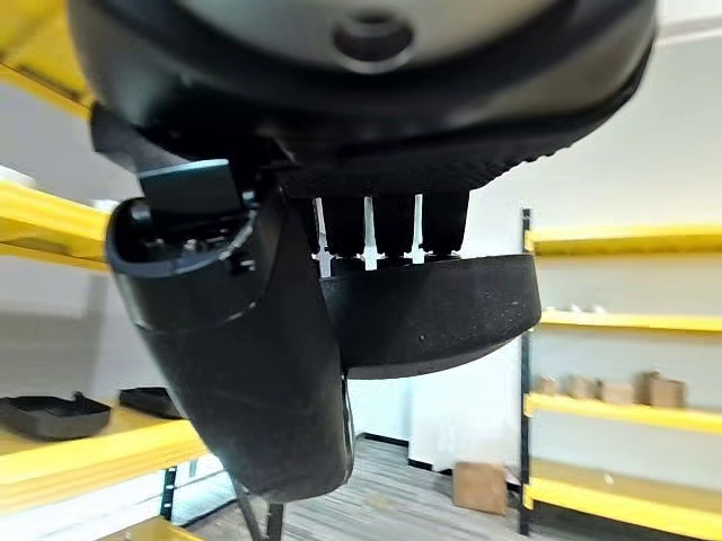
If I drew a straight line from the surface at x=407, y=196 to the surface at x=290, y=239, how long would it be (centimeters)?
Close to 4.5 centimeters.
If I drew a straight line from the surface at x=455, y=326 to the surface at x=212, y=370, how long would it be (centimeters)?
Close to 5.7 centimeters.
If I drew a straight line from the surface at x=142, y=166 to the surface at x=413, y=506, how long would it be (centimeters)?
Close to 188.0 centimeters.
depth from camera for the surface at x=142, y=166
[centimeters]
5.7 centimeters, roughly.
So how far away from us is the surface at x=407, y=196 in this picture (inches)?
It's roughly 3.8 inches from the lens.
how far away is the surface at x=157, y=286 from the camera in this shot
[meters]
Somewhere near 0.054 meters.
